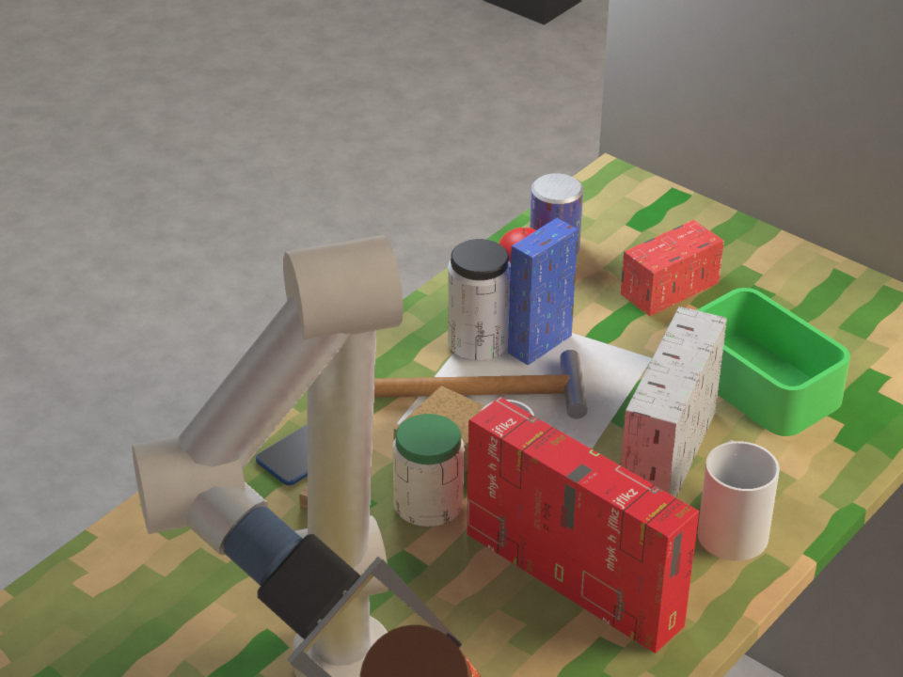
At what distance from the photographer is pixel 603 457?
6.966 feet

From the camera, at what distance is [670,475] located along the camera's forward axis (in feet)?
7.420

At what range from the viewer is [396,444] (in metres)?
2.249

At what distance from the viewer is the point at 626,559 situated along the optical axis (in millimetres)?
2093

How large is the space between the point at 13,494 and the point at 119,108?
139.2 cm

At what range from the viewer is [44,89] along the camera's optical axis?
15.693 ft

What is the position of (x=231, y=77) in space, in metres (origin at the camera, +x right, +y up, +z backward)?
(-0.563, 0.669, -4.835)

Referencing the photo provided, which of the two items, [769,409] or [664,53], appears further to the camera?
[664,53]

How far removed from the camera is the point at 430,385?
2.470 m

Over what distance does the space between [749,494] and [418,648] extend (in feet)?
2.514

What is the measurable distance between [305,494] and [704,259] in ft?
2.274

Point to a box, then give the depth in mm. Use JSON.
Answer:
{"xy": [674, 401], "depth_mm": 2241}

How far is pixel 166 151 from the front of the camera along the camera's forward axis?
456.5cm

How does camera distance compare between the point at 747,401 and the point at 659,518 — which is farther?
the point at 747,401

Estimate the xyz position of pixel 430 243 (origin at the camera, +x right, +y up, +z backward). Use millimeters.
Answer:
(-48, 216, -4281)

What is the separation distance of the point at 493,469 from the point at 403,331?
45.4 centimetres

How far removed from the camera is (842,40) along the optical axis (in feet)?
8.369

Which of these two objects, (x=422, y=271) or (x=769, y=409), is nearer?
(x=769, y=409)
